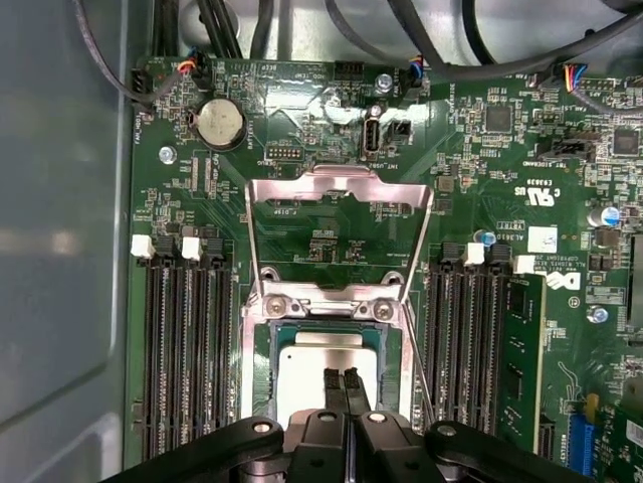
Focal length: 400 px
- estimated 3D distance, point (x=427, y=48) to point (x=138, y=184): 13.3 centimeters.
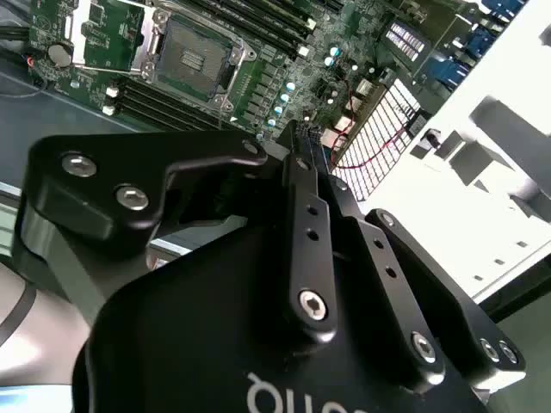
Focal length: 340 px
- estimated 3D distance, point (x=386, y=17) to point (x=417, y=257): 25.5 centimeters.
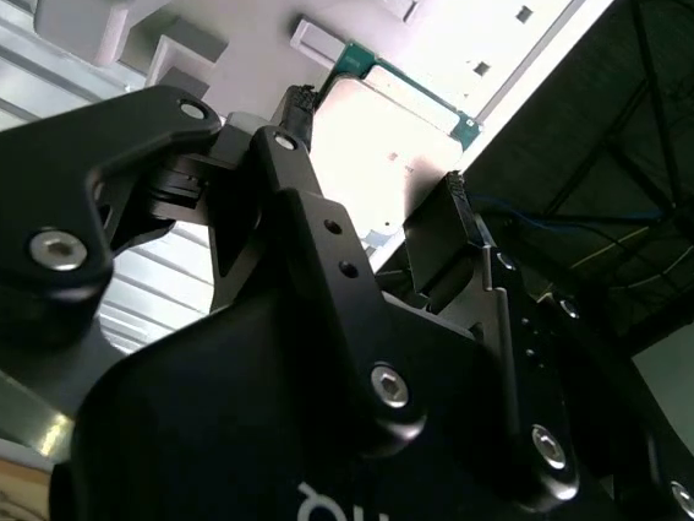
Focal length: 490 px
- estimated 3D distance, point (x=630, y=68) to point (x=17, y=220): 134.5 centimeters.
